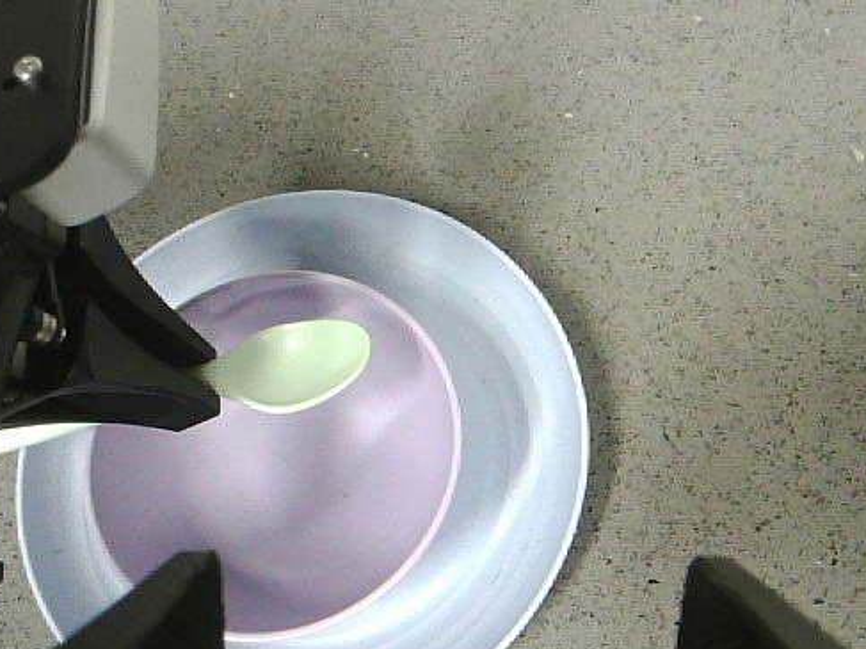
Is the purple bowl to the gripper's left or to its right? Reply in plain English.
=> From the hand's current position, the purple bowl is to the left.
fingers to the spoon how far
Reply in plain English.
=> The separation between the fingertips and the spoon measures 18.3 centimeters.
how far is the purple bowl in front of gripper along the direction its pointing
Reply in plain English.
=> The forward offset of the purple bowl from the gripper's fingertips along the gripper's pointing direction is 19.8 centimeters.
